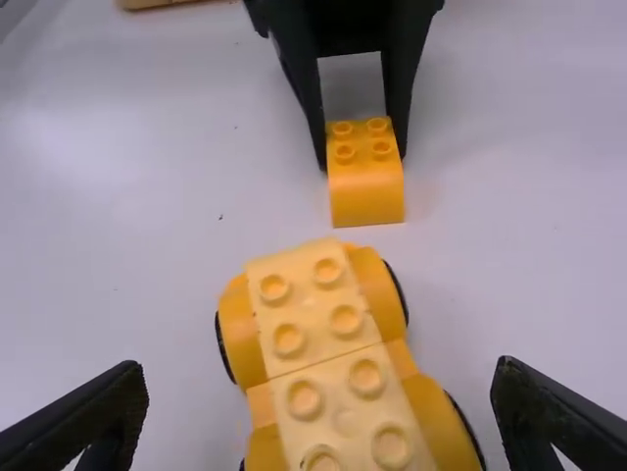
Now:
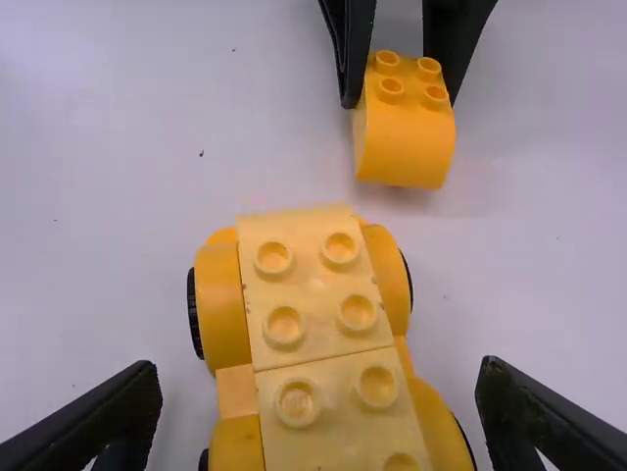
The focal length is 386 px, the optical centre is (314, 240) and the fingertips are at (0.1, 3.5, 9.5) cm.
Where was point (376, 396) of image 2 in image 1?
[369, 386]
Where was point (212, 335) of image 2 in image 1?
[238, 360]
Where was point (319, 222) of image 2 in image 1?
[308, 253]
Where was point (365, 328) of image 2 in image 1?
[352, 330]
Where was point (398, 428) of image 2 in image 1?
[390, 410]
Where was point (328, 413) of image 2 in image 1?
[329, 404]
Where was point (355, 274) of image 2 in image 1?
[341, 289]
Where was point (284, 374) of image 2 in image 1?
[290, 376]
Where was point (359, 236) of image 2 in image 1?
[342, 258]
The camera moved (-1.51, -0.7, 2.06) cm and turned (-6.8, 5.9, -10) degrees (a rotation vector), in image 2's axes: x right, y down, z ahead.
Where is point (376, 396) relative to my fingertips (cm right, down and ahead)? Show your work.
In image 1: (369, 386)
Lens distortion: small
Without the rotation = (369, 386) rotated by (6.8, -5.9, 10) degrees = (307, 339)
Shift in x = 307 − 376 = -69 px
Pixels from centre = 307 − 314 = -7 px
Depth = (focal length × move right − pixels from centre × move ahead) / shift = (386 × (-1.51) − (-7) × 2.06) / (-69) = (-582.86 − (-14.42)) / (-69) = -568.44 / (-69) = 8.2 cm
Right of the camera = (x − centre x) × depth / focal length = (376 − 314) × 8.2 / 386 = 1.3 cm
Down from the camera = (y − centre y) × depth / focal length = (396 − 240) × 8.2 / 386 = 3.3 cm
Offset = (right, down, depth) − fingertips = (1.3, 3.3, 8.2) − (0.1, 3.5, 9.5) = (1.2, -0.2, -1.3) cm
Is that point where the fingertips would close? yes
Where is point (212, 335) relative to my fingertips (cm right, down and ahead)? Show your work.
In image 1: (238, 360)
Lens distortion: small
Without the rotation = (238, 360) rotated by (6.8, -5.9, 10) degrees = (183, 296)
Shift in y = 296 − 335 = -39 px
Pixels from centre = 296 − 240 = 56 px
Depth = (focal length × move down − pixels from centre × move ahead) / shift = (386 × (-0.7) − 56 × 2.06) / (-39) = (-270.2 − 115.36) / (-39) = -385.56 / (-39) = 9.9 cm
Right of the camera = (x − centre x) × depth / focal length = (212 − 314) × 9.9 / 386 = -2.6 cm
Down from the camera = (y − centre y) × depth / focal length = (335 − 240) × 9.9 / 386 = 2.4 cm
Offset = (right, down, depth) − fingertips = (-2.6, 2.4, 9.9) − (0.1, 3.5, 9.5) = (-2.7, -1.1, 0.4) cm
Is that point where the fingertips would close? maybe
